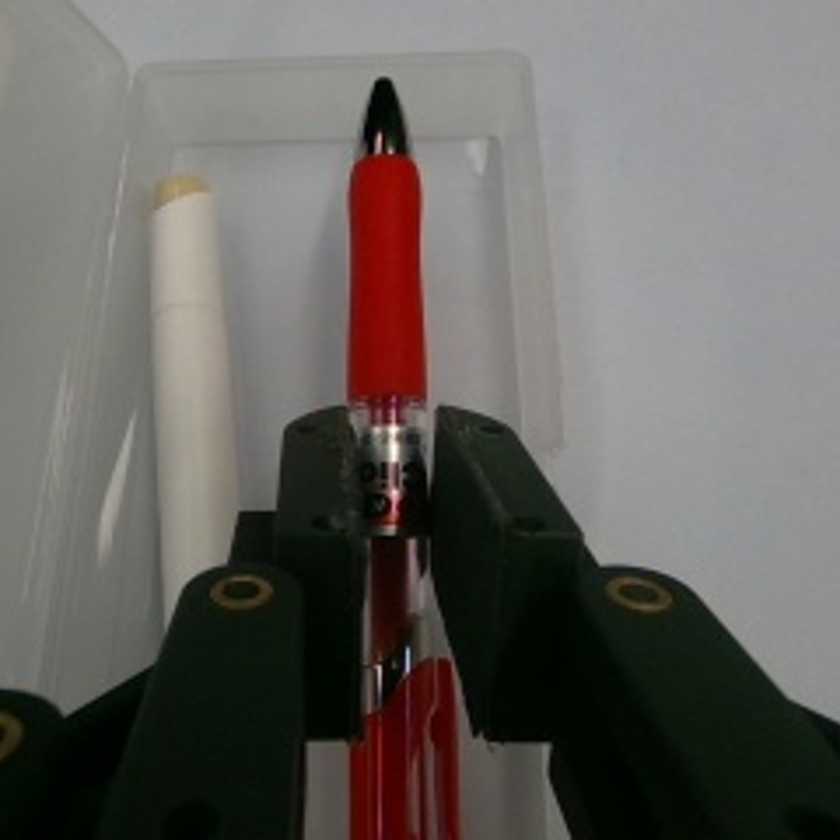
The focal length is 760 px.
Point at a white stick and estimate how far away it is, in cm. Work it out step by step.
Position in the image: (190, 383)
Edges: (157, 399), (234, 396)
Span in pixels = sqrt((234 - 157)**2 + (399 - 396)**2) = 77 px
Real span ~ 1.3 cm
Depth = focal length * real span / span in pixels = 760 * 1.3 / 77 = 12.8 cm
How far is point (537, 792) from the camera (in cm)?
9.5
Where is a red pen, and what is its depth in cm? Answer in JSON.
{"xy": [386, 264], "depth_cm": 9.9}
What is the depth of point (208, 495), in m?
0.12
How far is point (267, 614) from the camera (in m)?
0.07
